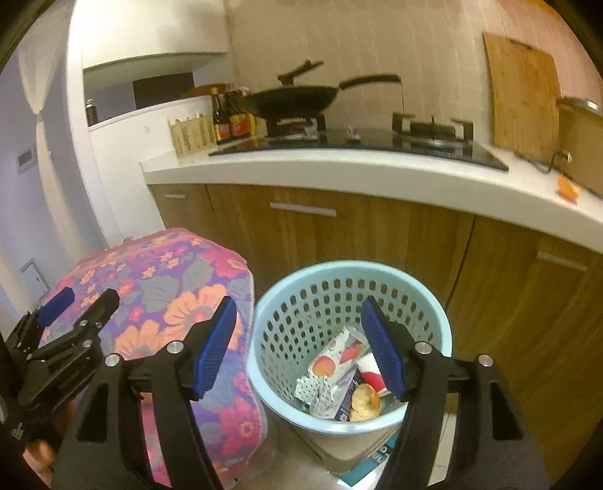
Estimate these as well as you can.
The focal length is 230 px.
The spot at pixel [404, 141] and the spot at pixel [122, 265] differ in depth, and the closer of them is the spot at pixel [122, 265].
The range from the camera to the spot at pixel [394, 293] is 35.4 centimeters.
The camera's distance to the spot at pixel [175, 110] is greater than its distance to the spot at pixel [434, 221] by 43.3 centimeters.
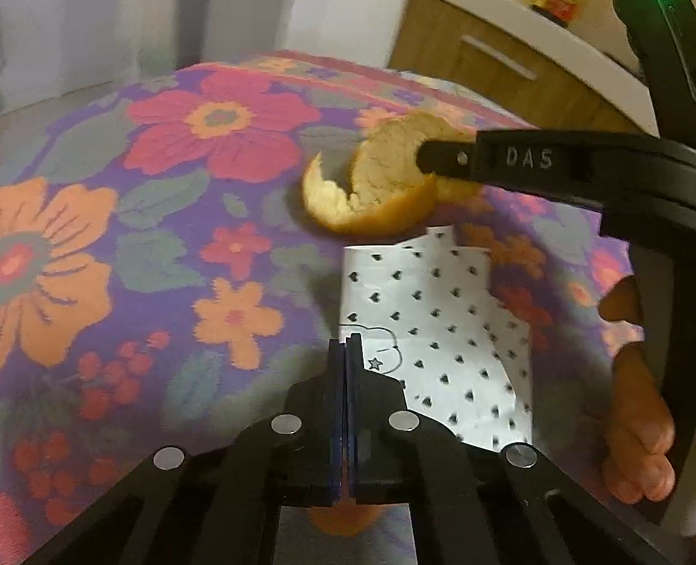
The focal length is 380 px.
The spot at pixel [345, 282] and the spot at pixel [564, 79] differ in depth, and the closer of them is the spot at pixel [345, 282].
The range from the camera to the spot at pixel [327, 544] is 9.6 centimeters.
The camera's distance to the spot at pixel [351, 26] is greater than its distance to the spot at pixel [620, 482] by 42.1 centimeters.
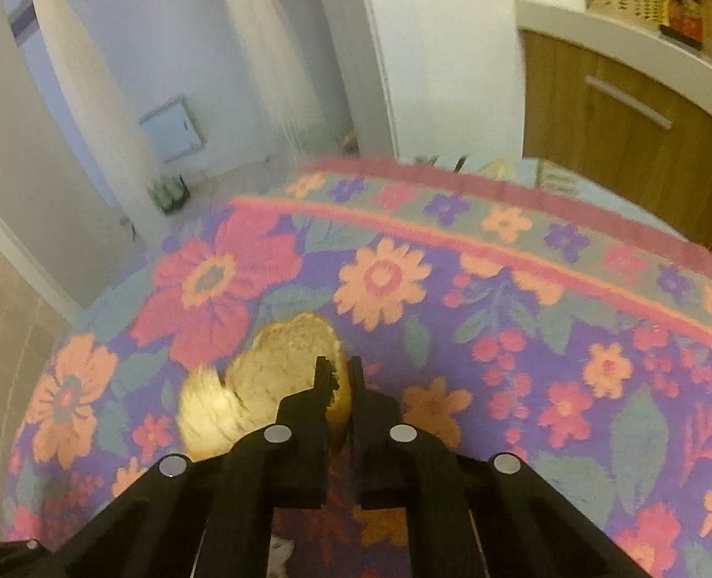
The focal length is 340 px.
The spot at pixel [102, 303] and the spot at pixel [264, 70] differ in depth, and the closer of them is the spot at pixel [102, 303].
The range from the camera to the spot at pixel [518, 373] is 12.6 centimeters.
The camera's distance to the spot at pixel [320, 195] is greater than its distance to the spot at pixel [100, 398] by 7.4 centimeters.
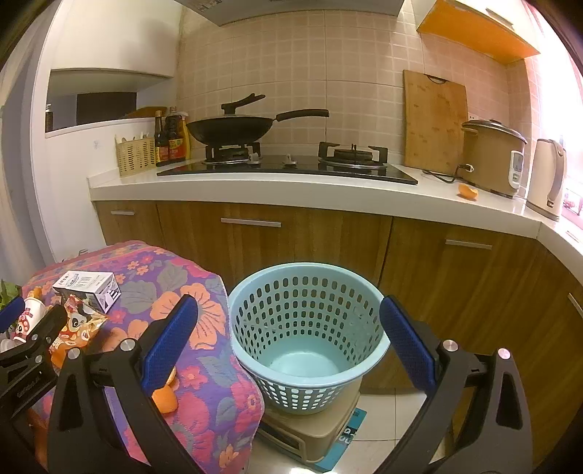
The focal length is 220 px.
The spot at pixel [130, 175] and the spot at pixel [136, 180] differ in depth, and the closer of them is the spot at pixel [136, 180].
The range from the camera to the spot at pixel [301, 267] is 45.3 centimeters.
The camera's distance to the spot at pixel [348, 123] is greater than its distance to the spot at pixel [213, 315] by 59.9 centimeters.
